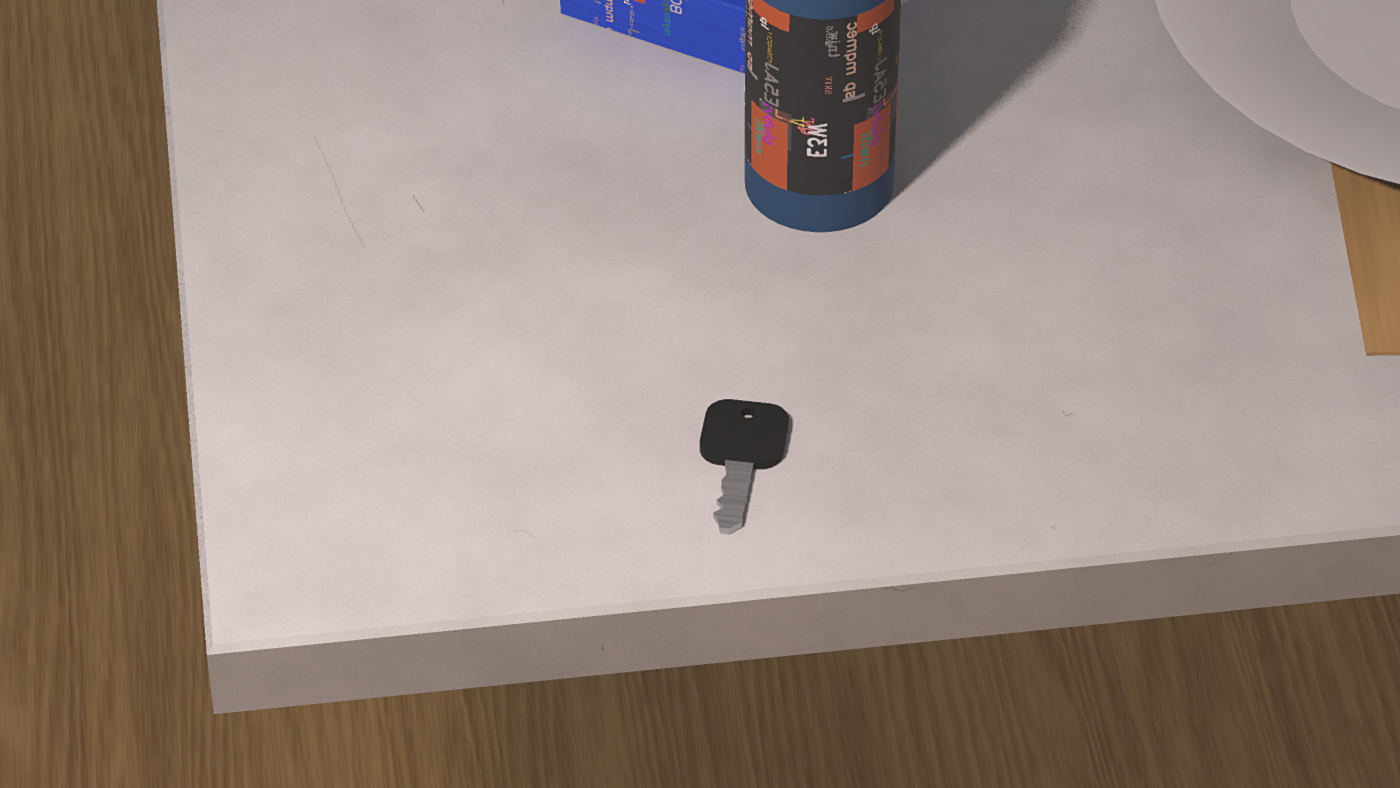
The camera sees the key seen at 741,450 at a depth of 1.30 m.
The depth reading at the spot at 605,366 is 1.33 m.
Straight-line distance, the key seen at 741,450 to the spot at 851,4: 0.13 m.
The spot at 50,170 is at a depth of 2.66 m.
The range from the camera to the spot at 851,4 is 1.31 m.
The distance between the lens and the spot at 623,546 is 1.28 m.
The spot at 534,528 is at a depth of 1.28 m.
